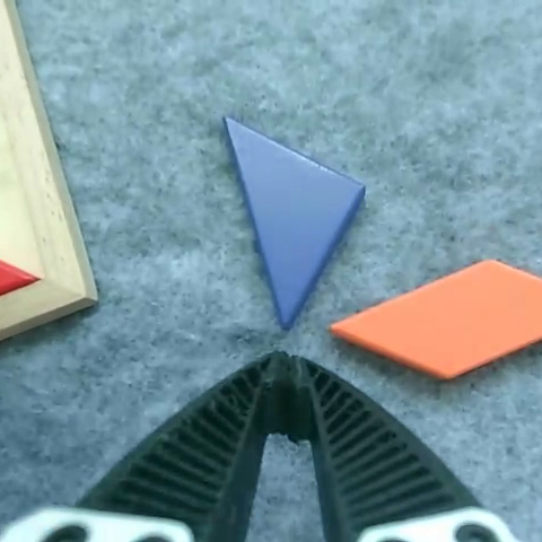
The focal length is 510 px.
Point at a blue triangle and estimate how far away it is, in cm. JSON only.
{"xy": [294, 209], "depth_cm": 15.0}
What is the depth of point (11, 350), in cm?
14.8
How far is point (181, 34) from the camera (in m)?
0.173
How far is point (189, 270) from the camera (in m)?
0.154
